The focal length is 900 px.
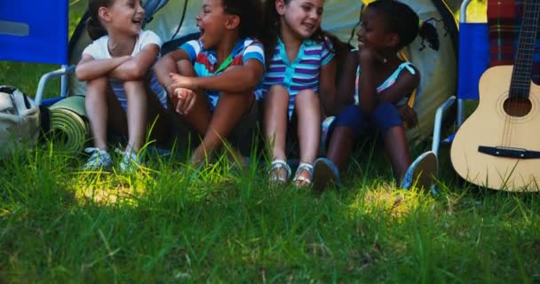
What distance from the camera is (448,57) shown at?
4570 mm

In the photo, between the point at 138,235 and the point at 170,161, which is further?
the point at 170,161

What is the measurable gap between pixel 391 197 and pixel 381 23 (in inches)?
40.2

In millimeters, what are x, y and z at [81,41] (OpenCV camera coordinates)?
(-1005, -537, 4781)

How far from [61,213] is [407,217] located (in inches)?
50.4

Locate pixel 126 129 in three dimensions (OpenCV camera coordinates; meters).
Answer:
(-0.69, -0.06, 4.33)

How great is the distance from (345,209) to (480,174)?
68 cm

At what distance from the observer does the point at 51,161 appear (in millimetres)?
3779

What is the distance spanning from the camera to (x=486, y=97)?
395 cm

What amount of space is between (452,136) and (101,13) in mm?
1758

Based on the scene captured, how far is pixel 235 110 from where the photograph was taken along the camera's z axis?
4.02m

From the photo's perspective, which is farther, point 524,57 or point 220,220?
point 524,57

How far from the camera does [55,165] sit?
3.74 meters

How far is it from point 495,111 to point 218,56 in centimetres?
130

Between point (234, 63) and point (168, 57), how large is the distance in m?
0.31

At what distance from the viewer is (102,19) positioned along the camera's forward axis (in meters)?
4.33

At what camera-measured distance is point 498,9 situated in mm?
4160

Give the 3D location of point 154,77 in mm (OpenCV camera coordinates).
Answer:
(-570, -317, 4414)

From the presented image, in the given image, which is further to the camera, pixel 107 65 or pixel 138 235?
pixel 107 65

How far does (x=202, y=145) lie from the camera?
398cm

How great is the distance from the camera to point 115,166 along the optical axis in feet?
13.0
